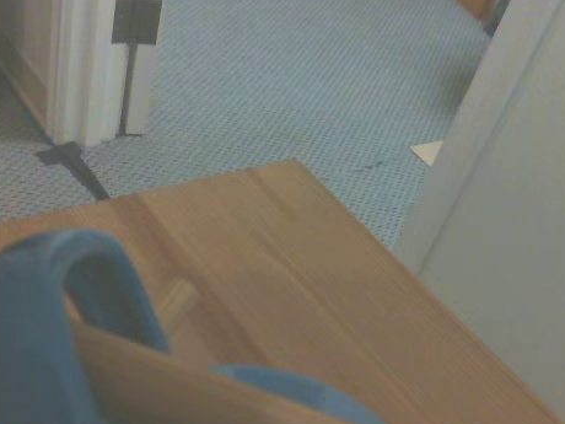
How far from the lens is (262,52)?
2084 mm

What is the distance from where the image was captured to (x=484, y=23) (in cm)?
263.9

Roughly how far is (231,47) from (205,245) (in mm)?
1689

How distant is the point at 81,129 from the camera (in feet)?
5.17

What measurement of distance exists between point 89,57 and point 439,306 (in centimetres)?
118.8

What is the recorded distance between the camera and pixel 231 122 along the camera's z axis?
178.6cm

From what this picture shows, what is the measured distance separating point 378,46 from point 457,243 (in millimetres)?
1579

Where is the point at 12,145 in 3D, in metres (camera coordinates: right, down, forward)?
(-0.536, -0.132, 1.523)

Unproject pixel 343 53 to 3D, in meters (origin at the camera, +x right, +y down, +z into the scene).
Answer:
(0.174, -0.455, 2.196)

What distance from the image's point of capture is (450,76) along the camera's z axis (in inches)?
88.59

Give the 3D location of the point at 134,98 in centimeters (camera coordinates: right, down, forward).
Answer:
(-31.1, -23.8, 160.6)

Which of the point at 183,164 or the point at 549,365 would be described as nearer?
the point at 549,365

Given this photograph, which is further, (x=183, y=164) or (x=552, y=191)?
(x=183, y=164)

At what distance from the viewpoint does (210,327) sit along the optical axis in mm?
397

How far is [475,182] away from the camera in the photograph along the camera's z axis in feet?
2.52

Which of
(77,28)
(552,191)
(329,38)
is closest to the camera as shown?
(552,191)

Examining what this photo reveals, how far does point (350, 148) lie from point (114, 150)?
567 millimetres

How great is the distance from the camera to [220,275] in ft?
1.40

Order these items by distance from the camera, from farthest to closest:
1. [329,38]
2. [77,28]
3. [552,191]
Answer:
[329,38], [77,28], [552,191]

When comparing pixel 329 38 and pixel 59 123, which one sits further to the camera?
pixel 329 38

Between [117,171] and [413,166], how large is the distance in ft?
2.34

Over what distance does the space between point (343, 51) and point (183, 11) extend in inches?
18.30

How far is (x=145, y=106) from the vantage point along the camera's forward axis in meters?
1.64
